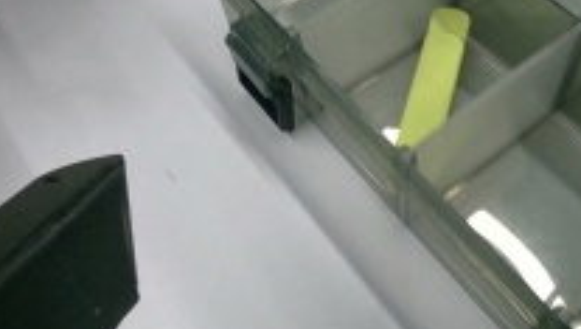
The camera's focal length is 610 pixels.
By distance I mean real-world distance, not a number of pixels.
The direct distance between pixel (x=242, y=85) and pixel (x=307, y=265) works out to 64 mm.
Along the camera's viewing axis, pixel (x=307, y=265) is 177 mm out.
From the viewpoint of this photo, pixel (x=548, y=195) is 175 mm away.
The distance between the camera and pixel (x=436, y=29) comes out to 194 mm.
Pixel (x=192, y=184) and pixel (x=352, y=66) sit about 62 mm from each other.
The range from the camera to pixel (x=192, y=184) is 196 mm.
